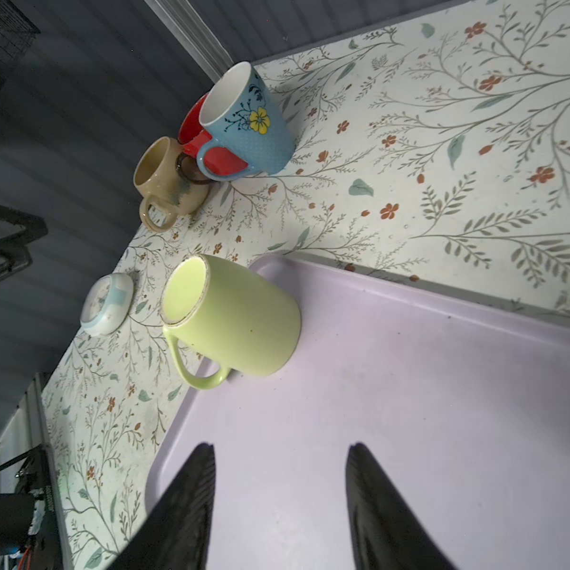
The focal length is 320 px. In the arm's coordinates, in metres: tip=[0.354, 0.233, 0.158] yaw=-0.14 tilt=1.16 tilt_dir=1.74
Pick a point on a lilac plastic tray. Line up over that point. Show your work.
Lilac plastic tray: at (561, 448)
Going straight down, the gripper lands at: (416, 483)
Error right in the image ≈ 0.076 m
Error up in the image ≈ 0.011 m
Image right, in the arm's axes = (cos(yaw), sin(yaw)) = (cos(-0.14), sin(-0.14)) = (0.990, -0.140)
Image up, in the arm's axes = (-sin(yaw), cos(yaw)) = (0.140, 0.990)
Move = error right × image right + error up × image up = 0.076 × (0.990, -0.140) + 0.011 × (0.140, 0.990) = (0.077, 0.000) m
Goal = tip + move = (0.354, 0.233) + (0.077, 0.000) = (0.431, 0.233) m
Length of the move = √(0.077² + 0.000²) = 0.077 m
Lined up to begin with (within 0.02 m)? 0.077 ≥ 0.02, so no
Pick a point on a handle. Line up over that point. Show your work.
Handle: at (200, 383)
Going straight down, the gripper lands at: (416, 483)
Error right in the image ≈ -0.172 m
Error up in the image ≈ 0.082 m
Image right, in the arm's axes = (cos(yaw), sin(yaw)) = (cos(-0.14), sin(-0.14)) = (0.990, -0.140)
Image up, in the arm's axes = (-sin(yaw), cos(yaw)) = (0.140, 0.990)
Move = error right × image right + error up × image up = -0.172 × (0.990, -0.140) + 0.082 × (0.140, 0.990) = (-0.159, 0.105) m
Goal = tip + move = (0.354, 0.233) + (-0.159, 0.105) = (0.195, 0.338) m
Length of the move = √((-0.159)² + 0.105²) = 0.191 m
Lined up to begin with (within 0.02 m)? 0.191 ≥ 0.02, so no
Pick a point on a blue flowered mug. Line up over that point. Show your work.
Blue flowered mug: at (242, 117)
Going straight down, the gripper lands at: (416, 483)
Error right in the image ≈ -0.081 m
Error up in the image ≈ 0.316 m
Image right, in the arm's axes = (cos(yaw), sin(yaw)) = (cos(-0.14), sin(-0.14)) = (0.990, -0.140)
Image up, in the arm's axes = (-sin(yaw), cos(yaw)) = (0.140, 0.990)
Move = error right × image right + error up × image up = -0.081 × (0.990, -0.140) + 0.316 × (0.140, 0.990) = (-0.036, 0.324) m
Goal = tip + move = (0.354, 0.233) + (-0.036, 0.324) = (0.318, 0.557) m
Length of the move = √((-0.036)² + 0.324²) = 0.326 m
Lined up to begin with (within 0.02 m)? 0.326 ≥ 0.02, so no
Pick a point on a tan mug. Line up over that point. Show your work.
Tan mug: at (169, 181)
Going straight down, the gripper lands at: (416, 483)
Error right in the image ≈ -0.237 m
Error up in the image ≈ 0.348 m
Image right, in the arm's axes = (cos(yaw), sin(yaw)) = (cos(-0.14), sin(-0.14)) = (0.990, -0.140)
Image up, in the arm's axes = (-sin(yaw), cos(yaw)) = (0.140, 0.990)
Move = error right × image right + error up × image up = -0.237 × (0.990, -0.140) + 0.348 × (0.140, 0.990) = (-0.186, 0.378) m
Goal = tip + move = (0.354, 0.233) + (-0.186, 0.378) = (0.168, 0.611) m
Length of the move = √((-0.186)² + 0.378²) = 0.421 m
Lined up to begin with (within 0.02 m)? 0.421 ≥ 0.02, so no
